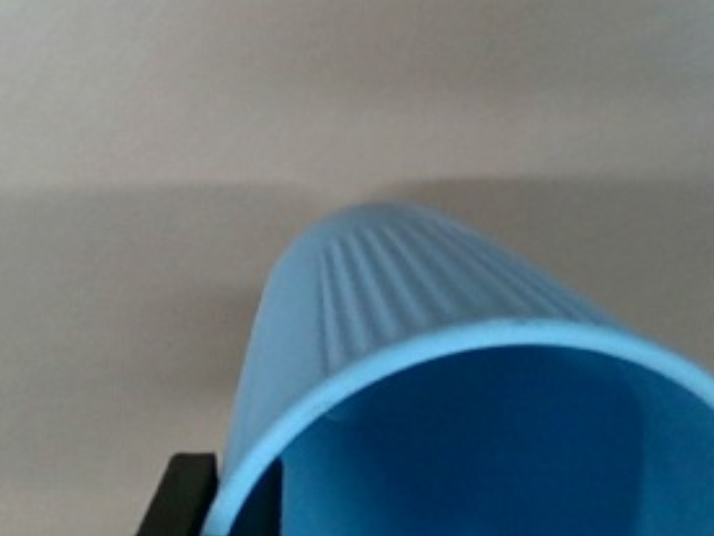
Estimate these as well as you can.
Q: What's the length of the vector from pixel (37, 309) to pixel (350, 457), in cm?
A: Around 9.2 centimetres, point to point.
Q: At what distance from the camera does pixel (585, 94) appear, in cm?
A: Approximately 26.4 centimetres.
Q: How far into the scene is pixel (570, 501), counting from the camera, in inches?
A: 8.5 inches.
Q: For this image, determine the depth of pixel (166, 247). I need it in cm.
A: It's 26.5 centimetres away.
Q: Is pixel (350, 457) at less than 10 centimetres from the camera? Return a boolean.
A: False
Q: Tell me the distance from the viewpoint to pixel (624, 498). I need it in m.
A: Pixel (624, 498) sits about 0.201 metres away.
